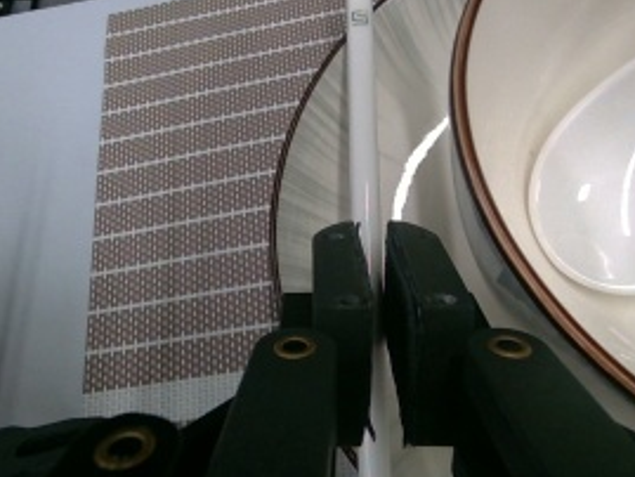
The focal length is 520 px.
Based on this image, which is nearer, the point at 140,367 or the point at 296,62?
the point at 140,367

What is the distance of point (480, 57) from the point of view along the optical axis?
90 millimetres

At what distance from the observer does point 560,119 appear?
115 mm

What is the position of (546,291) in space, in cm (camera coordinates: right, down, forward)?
(2.9, 0.7, 6.5)

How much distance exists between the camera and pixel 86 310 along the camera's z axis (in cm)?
16.5

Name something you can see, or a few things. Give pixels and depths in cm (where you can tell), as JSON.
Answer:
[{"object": "dark-rimmed plate", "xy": [303, 175], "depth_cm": 13.3}, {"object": "brown-rimmed bowl", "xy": [539, 260]}]

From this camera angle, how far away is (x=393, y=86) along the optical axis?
0.15 m

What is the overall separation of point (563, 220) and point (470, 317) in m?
0.05

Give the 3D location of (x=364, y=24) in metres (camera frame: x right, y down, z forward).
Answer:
(0.013, -0.057, 0.135)

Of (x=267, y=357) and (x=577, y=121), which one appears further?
(x=577, y=121)

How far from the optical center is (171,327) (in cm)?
15.5

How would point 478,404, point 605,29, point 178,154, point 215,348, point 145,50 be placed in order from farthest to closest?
point 145,50 → point 178,154 → point 215,348 → point 605,29 → point 478,404

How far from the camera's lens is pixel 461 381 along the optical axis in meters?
0.07

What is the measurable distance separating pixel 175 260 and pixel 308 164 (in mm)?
58

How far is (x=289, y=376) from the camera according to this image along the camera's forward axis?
0.07 m

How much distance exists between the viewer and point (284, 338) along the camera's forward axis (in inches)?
2.85

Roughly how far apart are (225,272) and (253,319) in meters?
0.02

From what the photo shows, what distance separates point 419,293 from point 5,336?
14.9 centimetres
